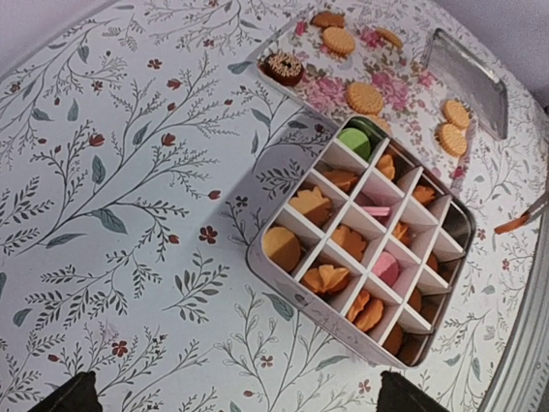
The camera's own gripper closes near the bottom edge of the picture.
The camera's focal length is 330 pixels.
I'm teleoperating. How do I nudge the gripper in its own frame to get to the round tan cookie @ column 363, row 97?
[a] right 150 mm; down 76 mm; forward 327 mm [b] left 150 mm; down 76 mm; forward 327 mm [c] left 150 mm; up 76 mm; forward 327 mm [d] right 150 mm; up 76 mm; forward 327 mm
[d]
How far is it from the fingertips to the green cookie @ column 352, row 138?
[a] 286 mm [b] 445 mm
[a]
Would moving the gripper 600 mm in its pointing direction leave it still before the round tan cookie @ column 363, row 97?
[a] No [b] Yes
[a]
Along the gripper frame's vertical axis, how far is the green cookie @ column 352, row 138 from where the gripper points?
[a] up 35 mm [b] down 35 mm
[a]
